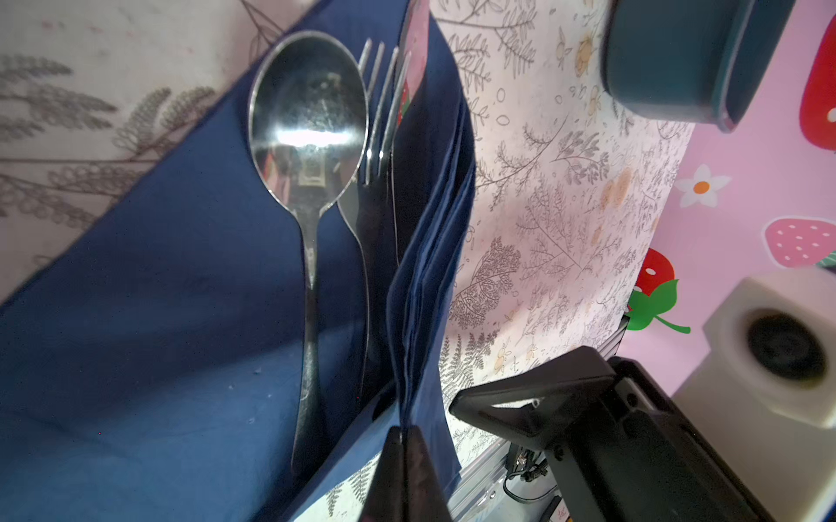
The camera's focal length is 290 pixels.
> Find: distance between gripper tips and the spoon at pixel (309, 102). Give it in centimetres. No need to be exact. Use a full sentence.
The gap from the gripper tips to the spoon is around 10 centimetres.
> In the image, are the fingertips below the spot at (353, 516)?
No.
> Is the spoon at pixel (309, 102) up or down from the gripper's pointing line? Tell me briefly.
You'd move up.
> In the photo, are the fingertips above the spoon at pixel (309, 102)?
No.
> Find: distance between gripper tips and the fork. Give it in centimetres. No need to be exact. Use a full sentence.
The gap from the gripper tips to the fork is around 8 centimetres.
